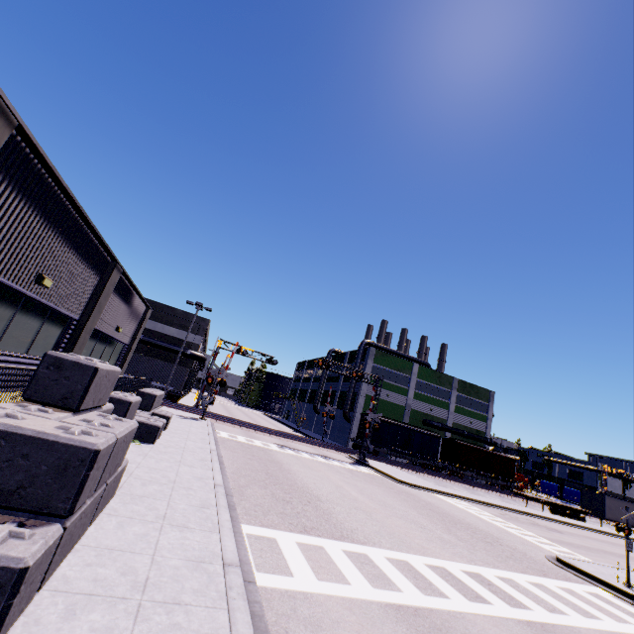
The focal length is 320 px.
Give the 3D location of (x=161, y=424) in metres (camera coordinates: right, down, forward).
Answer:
(-7.09, 4.92, 14.50)

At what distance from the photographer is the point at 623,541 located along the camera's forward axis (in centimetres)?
3000

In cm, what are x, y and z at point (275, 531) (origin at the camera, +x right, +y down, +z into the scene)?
(-116, 603, 891)

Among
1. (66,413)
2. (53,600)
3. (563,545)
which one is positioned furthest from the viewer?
(563,545)

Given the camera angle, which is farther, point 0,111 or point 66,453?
point 0,111

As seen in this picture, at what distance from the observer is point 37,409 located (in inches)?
215

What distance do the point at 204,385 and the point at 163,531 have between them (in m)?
34.1

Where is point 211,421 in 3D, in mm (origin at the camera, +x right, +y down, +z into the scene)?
(-10151, 10055, 30500)

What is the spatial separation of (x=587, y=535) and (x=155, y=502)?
35.9 m

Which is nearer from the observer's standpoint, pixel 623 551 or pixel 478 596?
pixel 478 596

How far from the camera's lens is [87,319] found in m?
11.5

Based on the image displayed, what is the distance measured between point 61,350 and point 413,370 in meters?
46.8

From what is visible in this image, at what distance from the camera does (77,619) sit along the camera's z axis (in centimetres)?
383

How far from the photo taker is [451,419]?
167 ft

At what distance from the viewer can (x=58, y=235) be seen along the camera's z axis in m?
8.30

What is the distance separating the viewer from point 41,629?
357cm

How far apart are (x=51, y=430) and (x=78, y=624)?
2382 mm

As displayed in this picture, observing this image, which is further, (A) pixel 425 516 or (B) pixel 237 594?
(A) pixel 425 516

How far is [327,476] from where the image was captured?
19469mm

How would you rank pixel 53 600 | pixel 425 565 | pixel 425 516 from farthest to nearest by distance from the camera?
1. pixel 425 516
2. pixel 425 565
3. pixel 53 600

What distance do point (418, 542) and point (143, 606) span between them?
34.3 feet

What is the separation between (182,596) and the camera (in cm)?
476

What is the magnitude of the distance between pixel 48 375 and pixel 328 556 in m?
7.80
